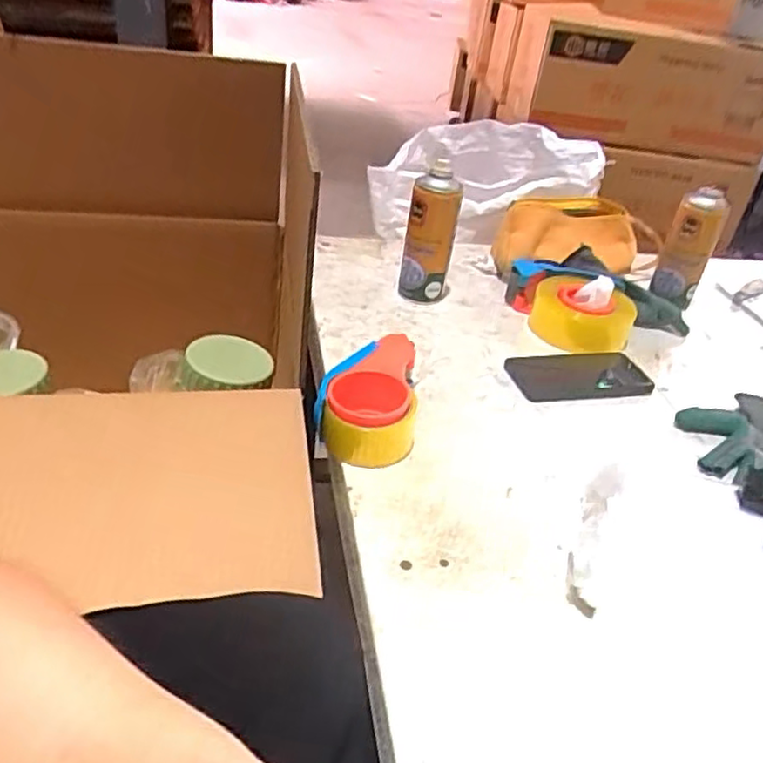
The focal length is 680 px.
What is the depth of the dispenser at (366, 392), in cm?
68.5
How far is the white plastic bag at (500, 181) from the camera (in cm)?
122.7
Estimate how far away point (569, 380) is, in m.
0.819
